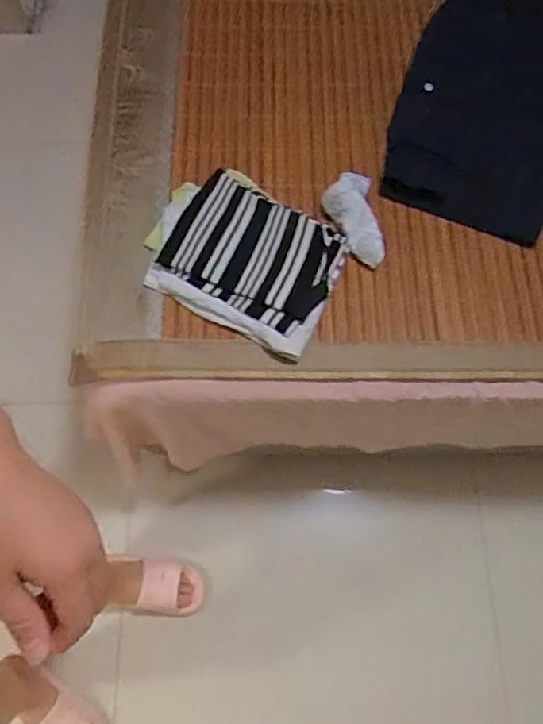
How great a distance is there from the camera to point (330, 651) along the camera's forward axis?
1.258 meters

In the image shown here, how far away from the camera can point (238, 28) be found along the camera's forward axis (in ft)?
4.086

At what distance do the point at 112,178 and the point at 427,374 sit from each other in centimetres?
71.4

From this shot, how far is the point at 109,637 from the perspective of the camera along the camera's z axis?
1.191 meters

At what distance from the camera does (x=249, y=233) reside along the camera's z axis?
0.975 meters

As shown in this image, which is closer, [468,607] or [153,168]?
[153,168]

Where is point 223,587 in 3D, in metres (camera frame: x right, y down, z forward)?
(-0.106, 0.497, 1.276)

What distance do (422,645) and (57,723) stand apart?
763 millimetres

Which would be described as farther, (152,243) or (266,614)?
(266,614)

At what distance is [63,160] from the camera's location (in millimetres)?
1348

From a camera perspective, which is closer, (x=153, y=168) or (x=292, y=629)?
(x=153, y=168)

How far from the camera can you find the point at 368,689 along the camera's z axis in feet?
4.013

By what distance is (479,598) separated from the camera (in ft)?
4.304

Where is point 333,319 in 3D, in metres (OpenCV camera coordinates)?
(0.114, -0.078, 1.057)

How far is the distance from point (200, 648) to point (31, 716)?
0.335 meters

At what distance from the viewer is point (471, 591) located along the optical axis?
1316mm

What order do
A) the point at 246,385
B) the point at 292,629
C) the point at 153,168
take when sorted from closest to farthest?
the point at 246,385
the point at 153,168
the point at 292,629

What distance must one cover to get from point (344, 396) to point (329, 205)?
0.333 meters

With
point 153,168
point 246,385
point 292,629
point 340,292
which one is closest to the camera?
point 246,385

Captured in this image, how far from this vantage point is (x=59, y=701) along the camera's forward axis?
3.636 feet

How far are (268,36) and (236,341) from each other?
92.6 cm

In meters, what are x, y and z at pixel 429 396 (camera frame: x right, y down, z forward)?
(0.253, 0.055, 0.924)

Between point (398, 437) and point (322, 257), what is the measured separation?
385 mm
